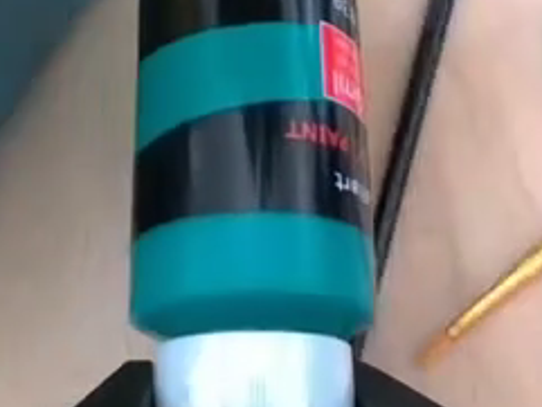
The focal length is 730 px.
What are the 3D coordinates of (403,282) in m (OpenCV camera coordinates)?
(0.024, 0.015, 0.136)

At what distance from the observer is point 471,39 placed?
0.500 feet

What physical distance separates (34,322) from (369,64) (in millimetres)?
84

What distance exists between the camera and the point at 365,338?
131 millimetres

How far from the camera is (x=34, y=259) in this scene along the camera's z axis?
0.470 feet

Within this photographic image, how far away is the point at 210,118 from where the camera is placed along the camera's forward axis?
0.091 metres

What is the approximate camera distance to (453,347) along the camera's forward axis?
13.1cm

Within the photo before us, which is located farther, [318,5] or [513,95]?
[513,95]

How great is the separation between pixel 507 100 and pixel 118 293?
0.273 ft

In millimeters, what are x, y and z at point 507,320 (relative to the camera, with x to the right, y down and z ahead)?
(41, 21, 133)

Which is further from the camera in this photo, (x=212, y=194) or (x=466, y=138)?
(x=466, y=138)

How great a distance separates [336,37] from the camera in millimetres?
100

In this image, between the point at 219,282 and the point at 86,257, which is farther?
the point at 86,257

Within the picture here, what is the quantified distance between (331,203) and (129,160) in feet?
0.230

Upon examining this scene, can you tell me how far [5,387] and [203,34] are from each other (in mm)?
82

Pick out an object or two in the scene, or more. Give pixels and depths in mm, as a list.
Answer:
- teal paint bottle (257, 88): 92 mm

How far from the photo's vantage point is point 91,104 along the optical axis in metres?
0.155

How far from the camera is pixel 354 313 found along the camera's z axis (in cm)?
8.9
